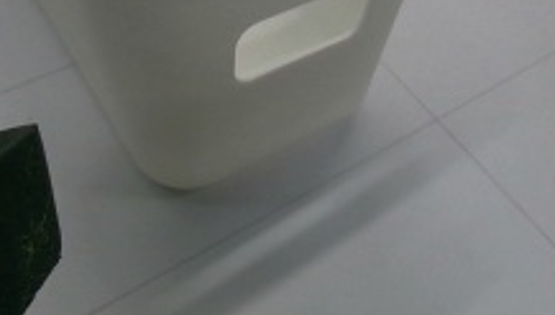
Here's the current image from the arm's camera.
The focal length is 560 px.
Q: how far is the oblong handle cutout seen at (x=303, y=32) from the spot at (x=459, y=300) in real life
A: 12.1 cm
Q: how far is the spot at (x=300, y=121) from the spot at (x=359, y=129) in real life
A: 3.4 cm
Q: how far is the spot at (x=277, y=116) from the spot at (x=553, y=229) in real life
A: 10.4 cm
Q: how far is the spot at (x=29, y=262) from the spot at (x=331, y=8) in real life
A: 18.2 cm
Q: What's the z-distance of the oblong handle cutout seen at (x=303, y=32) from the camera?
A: 22.9 cm
